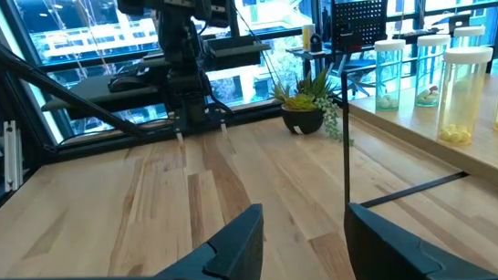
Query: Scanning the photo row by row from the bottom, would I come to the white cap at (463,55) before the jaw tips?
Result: No.
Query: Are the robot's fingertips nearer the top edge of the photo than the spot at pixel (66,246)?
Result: Yes.
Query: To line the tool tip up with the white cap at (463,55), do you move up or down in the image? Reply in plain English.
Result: Up from the camera's view.
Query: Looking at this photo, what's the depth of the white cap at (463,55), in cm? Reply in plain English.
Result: It's about 17.9 cm away.
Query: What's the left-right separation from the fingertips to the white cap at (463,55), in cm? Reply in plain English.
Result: Roughly 10.1 cm to the right for the white cap at (463,55).
